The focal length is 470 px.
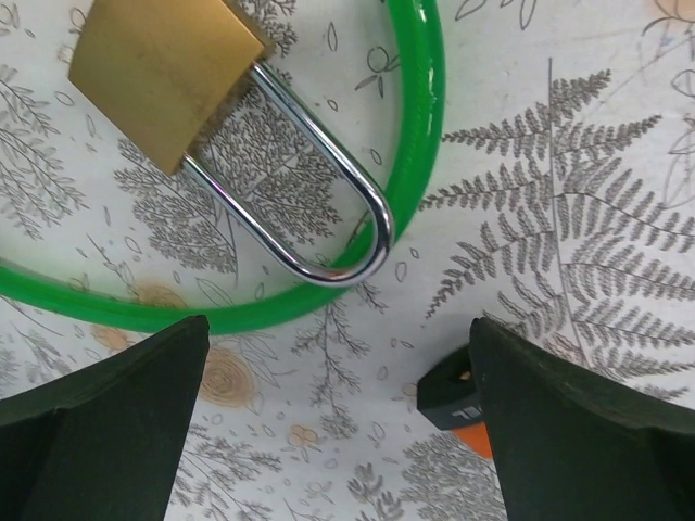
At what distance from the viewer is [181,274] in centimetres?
19.5

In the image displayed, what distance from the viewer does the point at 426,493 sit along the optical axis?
0.23m

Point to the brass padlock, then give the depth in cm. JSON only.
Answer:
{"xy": [161, 76], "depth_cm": 13.7}

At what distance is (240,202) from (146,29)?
62mm

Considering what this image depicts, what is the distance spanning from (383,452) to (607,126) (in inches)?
6.63

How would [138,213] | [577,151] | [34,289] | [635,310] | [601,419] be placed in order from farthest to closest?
1. [34,289]
2. [138,213]
3. [635,310]
4. [577,151]
5. [601,419]

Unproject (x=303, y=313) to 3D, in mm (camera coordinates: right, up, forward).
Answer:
(-17, -20, 182)

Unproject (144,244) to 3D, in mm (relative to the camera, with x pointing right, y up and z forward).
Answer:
(-84, 6, 192)

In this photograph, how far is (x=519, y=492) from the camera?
0.11 metres

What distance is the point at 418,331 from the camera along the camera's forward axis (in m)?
0.18

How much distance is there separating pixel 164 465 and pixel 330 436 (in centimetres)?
12.3

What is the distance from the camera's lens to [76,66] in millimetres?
143

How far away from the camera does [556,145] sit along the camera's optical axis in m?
0.14

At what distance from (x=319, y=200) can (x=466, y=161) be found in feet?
0.17

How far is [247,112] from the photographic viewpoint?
0.509 ft

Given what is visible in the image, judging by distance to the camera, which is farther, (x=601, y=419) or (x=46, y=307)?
(x=46, y=307)

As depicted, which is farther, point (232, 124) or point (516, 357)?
point (232, 124)

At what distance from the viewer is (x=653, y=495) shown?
0.06m
